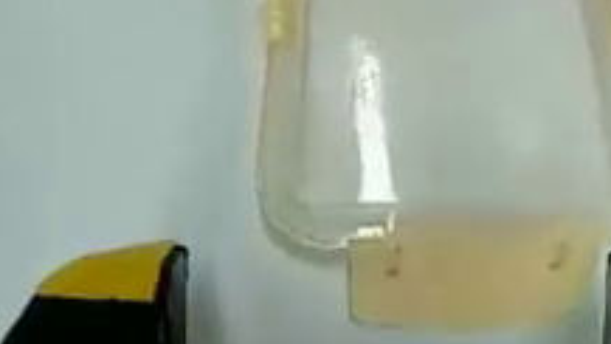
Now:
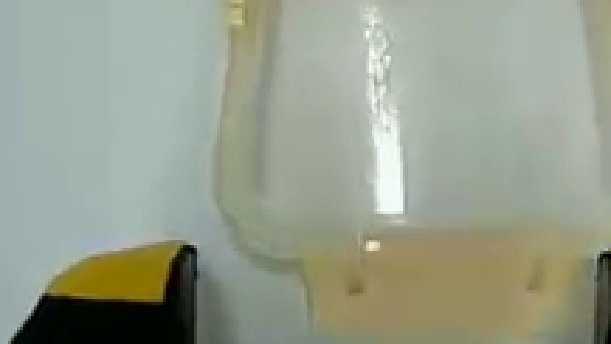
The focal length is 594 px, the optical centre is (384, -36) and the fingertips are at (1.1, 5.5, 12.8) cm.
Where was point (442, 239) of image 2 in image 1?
[468, 229]
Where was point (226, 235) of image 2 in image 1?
[265, 232]
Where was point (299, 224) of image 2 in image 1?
[332, 220]
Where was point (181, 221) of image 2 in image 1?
[190, 221]
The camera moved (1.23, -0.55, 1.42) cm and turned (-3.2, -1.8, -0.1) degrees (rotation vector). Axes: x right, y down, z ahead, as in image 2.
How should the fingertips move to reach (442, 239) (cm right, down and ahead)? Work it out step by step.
In image 1: (468, 229)
Lens distortion: significant, but it mostly cancels in the depth
Corrected for the turn = (468, 229) rotated by (3.2, 1.8, 0.1) degrees = (485, 191)
Parallax in y = 191 - 239 = -48 px
Pixels from centre = 191 - (-36) = 227 px
Depth = (focal length · move down - pixels from centre · move ahead) / parallax = (594 · (-0.55) - 227 · 1.42) / (-48) = (-326.7 - 322.34) / (-48) = -649.04 / (-48) = 13.5 cm
Right of the camera ≈ 1.4 cm
Down from the camera ≈ 6.8 cm
From the fingertips = (right, down, depth) - fingertips = (1.4, 6.8, 13.5) - (1.1, 5.5, 12.8) = (0.3, 1.3, 0.7) cm
Between the fingers? maybe
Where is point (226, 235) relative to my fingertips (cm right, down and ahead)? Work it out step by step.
In image 1: (265, 232)
Lens distortion: too large to triangulate
Depth ≈ 13.5 cm
Right of the camera ≈ -4.0 cm
Down from the camera ≈ 6.8 cm
From the fingertips = (right, down, depth) - fingertips = (-4.0, 6.8, 13.5) - (1.1, 5.5, 12.8) = (-5.1, 1.3, 0.7) cm
Between the fingers? no
